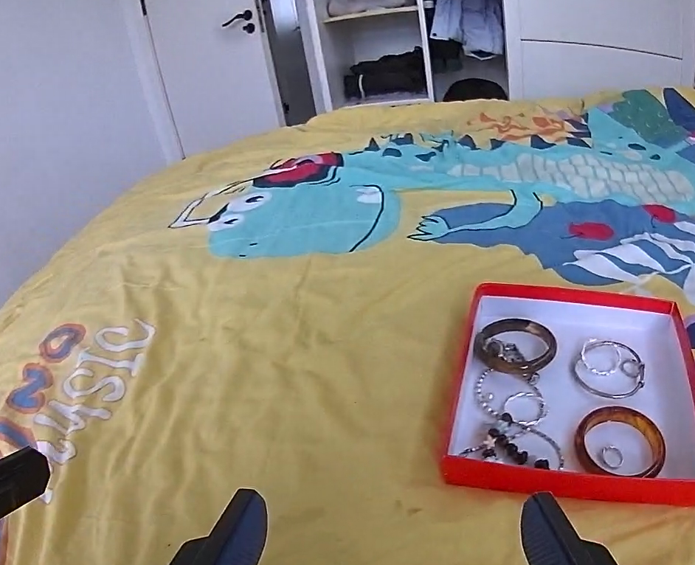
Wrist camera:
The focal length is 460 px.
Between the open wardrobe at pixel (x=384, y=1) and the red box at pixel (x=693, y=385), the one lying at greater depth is the open wardrobe.
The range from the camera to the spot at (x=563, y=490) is 26.1 centimetres.
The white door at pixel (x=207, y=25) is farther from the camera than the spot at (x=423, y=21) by 38.7 centimetres.
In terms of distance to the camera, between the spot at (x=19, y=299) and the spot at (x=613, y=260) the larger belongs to the spot at (x=19, y=299).
